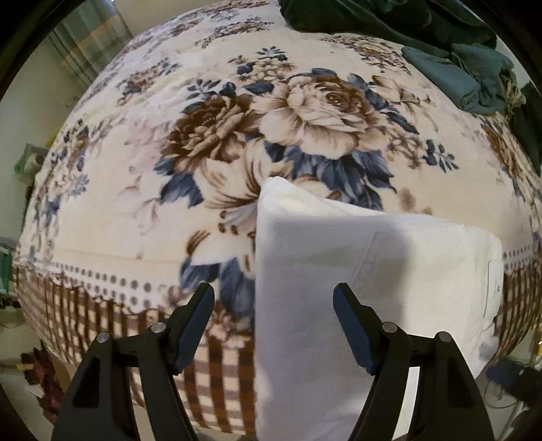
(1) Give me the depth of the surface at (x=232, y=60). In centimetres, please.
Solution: 31.1 centimetres
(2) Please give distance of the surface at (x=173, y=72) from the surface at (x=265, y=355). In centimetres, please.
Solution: 54.1 centimetres
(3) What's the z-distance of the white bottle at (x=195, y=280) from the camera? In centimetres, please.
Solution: I'd need a view that shows the white bottle, and this one doesn't.
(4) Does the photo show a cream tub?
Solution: no
